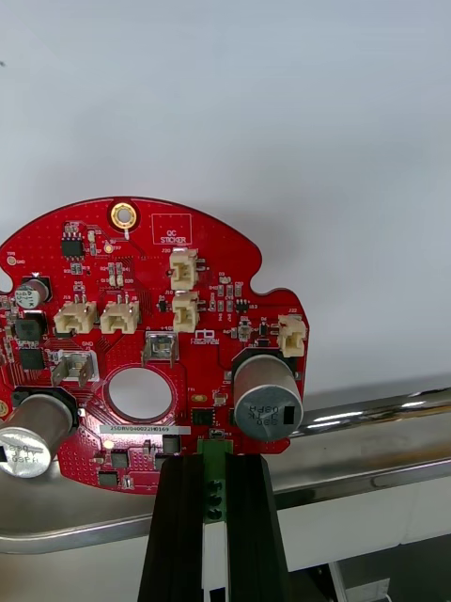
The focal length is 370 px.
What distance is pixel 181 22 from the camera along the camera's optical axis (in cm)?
11.0

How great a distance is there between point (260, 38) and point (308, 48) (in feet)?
0.054

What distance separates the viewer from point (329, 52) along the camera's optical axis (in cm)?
12.0

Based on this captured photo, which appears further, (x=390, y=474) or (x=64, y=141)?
(x=390, y=474)

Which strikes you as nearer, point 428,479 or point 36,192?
point 36,192

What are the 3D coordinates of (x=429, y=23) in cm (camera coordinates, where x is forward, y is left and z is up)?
(12.3, -7.2, 9.0)

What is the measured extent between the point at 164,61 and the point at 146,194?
0.041m

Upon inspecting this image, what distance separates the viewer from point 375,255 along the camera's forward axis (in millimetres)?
152

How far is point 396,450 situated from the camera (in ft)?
0.546

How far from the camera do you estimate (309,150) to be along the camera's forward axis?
0.429 feet

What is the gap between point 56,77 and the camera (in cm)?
10.9

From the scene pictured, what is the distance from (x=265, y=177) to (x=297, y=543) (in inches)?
8.39

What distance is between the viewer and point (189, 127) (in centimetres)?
12.1

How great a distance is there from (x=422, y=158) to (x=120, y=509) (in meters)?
0.181

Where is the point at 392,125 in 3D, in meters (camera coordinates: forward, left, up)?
(0.133, -0.064, 0.060)

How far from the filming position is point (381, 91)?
0.420 ft
